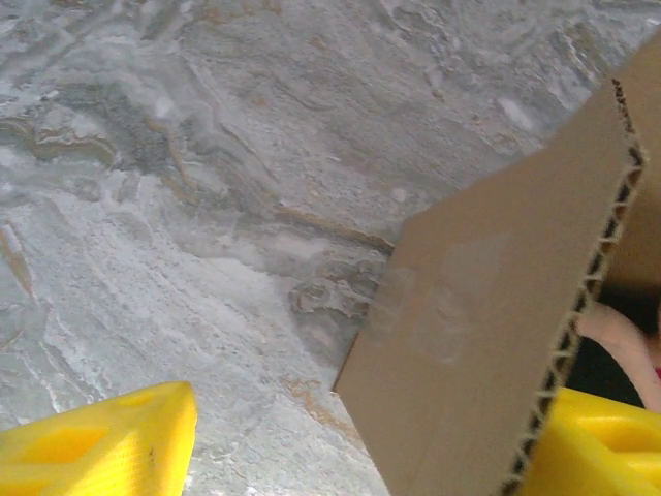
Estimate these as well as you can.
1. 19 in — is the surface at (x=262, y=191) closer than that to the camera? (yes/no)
yes
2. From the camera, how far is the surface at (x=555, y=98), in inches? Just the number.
12.5
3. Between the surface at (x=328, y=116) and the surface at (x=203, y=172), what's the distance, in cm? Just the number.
9.8
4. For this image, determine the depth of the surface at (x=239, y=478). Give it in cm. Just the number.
27.1
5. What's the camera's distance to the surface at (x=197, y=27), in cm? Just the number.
28.8
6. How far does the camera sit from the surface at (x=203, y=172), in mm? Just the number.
282
